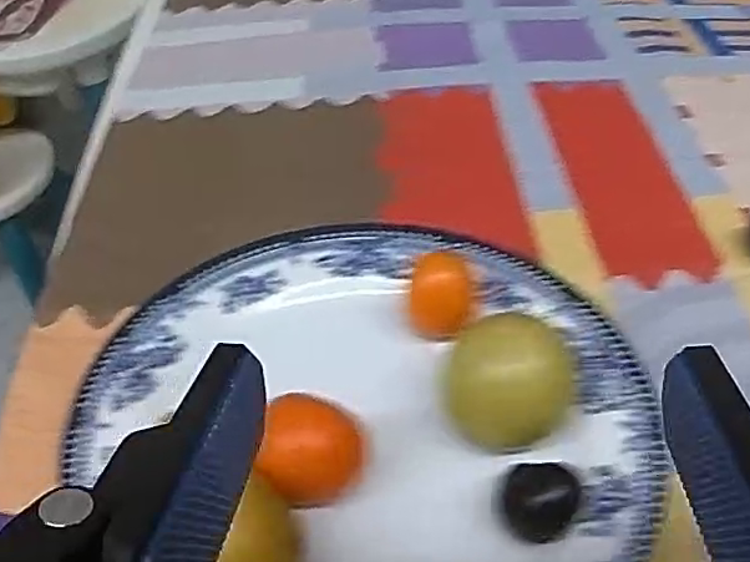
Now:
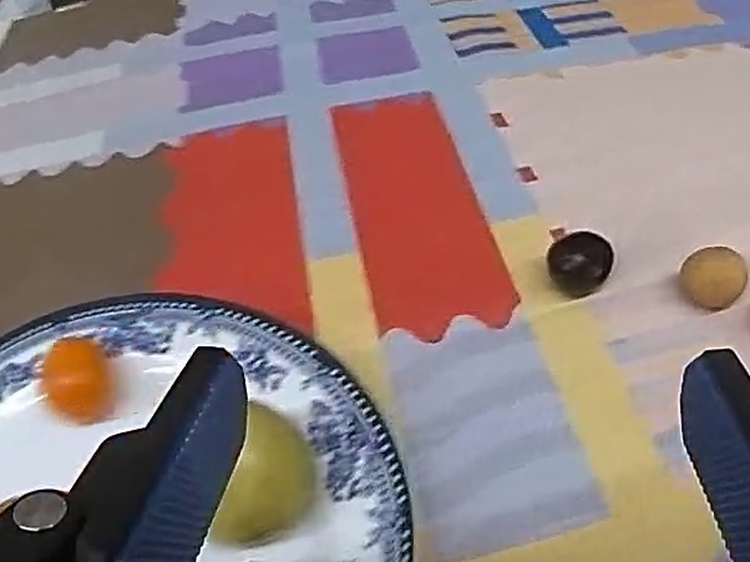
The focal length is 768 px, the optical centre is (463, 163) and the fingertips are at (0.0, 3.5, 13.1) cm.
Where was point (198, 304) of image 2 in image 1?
[437, 237]
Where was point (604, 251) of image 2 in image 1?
out of view
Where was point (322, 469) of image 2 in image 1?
[573, 385]
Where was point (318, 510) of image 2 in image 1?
[571, 421]
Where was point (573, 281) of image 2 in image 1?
out of view
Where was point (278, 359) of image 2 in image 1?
[524, 290]
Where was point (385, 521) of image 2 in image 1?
[638, 431]
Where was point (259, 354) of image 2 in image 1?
[504, 285]
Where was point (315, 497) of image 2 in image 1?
[568, 410]
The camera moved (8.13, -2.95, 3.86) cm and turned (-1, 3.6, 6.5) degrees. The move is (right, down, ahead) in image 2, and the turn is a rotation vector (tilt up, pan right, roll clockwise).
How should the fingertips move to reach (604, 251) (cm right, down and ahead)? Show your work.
In image 1: out of view, so can't triangulate
Estimated depth ≈ 31.2 cm
Right of the camera = (x − centre x) × depth / focal length = (604 − 463) × 31.2 / 768 = 5.7 cm
Down from the camera = (y − centre y) × depth / focal length = (251 − 163) × 31.2 / 768 = 3.6 cm
Offset = (right, down, depth) − fingertips = (5.7, 3.6, 31.2) − (0.0, 3.5, 13.1) = (5.7, 0.1, 18.1) cm
Between the fingers? no
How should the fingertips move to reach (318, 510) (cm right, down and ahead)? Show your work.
In image 1: (571, 421)
Lens distortion: too large to triangulate
Estimated depth ≈ 23.4 cm
Right of the camera ≈ -4.8 cm
Down from the camera ≈ 11.5 cm
Offset = (right, down, depth) − fingertips = (-4.8, 11.5, 23.4) − (0.0, 3.5, 13.1) = (-4.8, 8.0, 10.3) cm
Between the fingers? no
